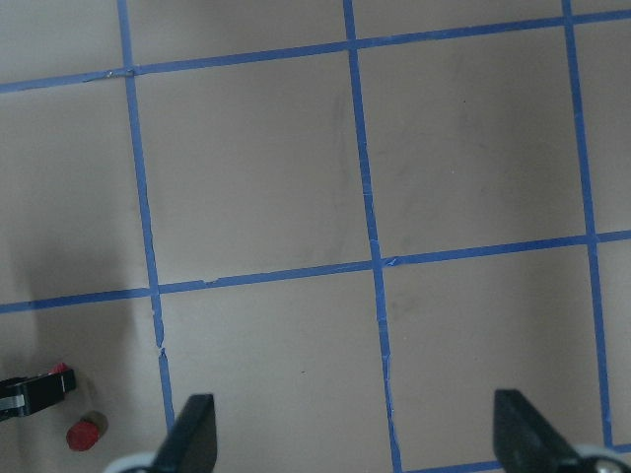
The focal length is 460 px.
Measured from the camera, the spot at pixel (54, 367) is 49.5 cm away.
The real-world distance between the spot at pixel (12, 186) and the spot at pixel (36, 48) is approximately 15.1 cm.
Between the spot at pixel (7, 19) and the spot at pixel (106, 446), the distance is 47.6 cm.
